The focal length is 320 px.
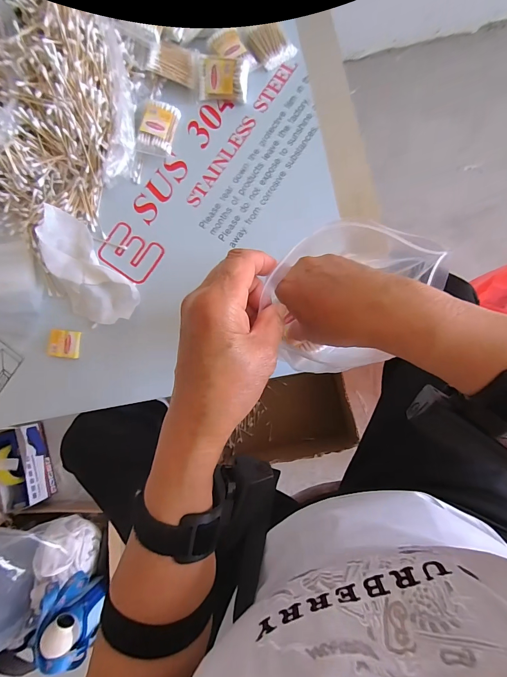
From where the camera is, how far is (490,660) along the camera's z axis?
136 mm

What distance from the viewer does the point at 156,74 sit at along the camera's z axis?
0.501 m

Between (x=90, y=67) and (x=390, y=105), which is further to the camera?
(x=390, y=105)

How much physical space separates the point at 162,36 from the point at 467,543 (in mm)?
732

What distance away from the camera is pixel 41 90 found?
0.431 metres

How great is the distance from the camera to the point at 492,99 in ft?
3.036

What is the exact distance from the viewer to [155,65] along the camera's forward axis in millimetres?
482

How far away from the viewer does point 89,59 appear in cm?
44.1

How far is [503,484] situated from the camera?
347 mm

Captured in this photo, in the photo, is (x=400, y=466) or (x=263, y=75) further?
(x=263, y=75)

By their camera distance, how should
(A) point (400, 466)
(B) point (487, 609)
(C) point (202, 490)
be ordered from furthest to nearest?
(A) point (400, 466), (C) point (202, 490), (B) point (487, 609)

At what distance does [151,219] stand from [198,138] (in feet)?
0.486

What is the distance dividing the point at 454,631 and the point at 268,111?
23.90 inches

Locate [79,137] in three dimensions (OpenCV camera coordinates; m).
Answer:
(-0.250, -0.288, 0.463)

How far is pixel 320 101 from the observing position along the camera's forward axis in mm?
495

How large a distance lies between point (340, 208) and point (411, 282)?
307mm

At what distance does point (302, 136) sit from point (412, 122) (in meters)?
0.644

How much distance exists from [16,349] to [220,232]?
0.360 metres

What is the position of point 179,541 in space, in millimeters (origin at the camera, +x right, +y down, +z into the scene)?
(-47, 130, 207)

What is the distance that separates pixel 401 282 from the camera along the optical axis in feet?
0.700

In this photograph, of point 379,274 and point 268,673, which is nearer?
point 268,673

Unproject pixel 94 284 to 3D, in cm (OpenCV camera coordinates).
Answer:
(-23.6, -8.0, 47.9)

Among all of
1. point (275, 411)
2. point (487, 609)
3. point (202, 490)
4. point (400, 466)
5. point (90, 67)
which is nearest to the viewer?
point (487, 609)
